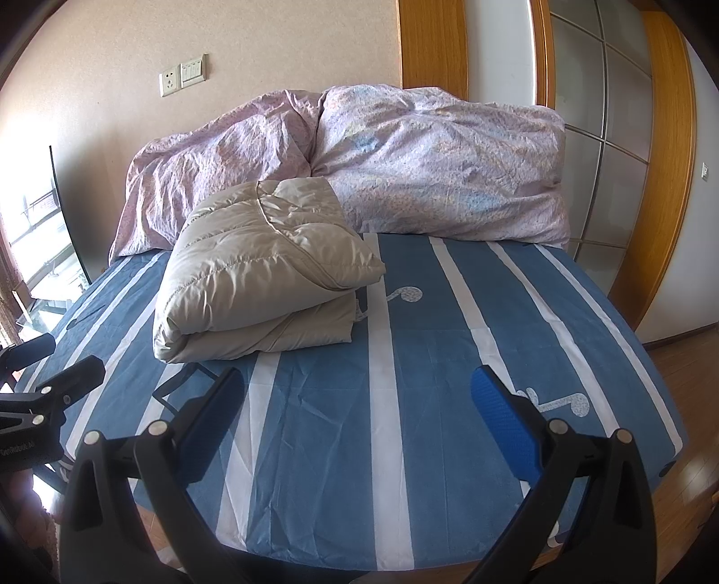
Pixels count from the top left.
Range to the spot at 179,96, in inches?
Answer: 20.1 inches
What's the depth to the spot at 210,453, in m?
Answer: 0.071 meters
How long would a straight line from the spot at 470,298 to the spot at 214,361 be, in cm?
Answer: 36.0 centimeters
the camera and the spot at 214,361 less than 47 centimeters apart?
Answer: yes
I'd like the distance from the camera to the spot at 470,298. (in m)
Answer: 0.383 meters
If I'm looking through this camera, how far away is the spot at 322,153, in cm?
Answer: 53.0 centimeters
